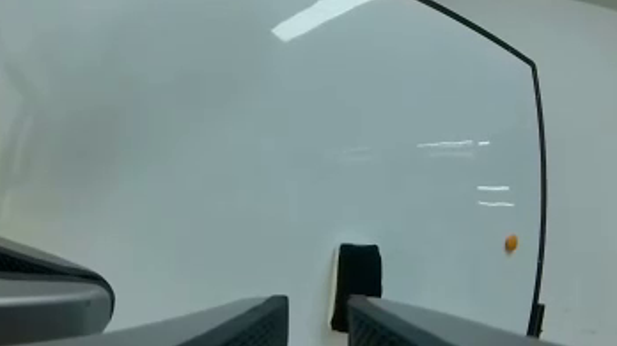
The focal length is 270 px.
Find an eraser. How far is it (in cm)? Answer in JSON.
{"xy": [357, 284], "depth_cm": 30.8}
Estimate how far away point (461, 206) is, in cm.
42.4
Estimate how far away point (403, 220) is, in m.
0.385
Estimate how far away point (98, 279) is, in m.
0.095
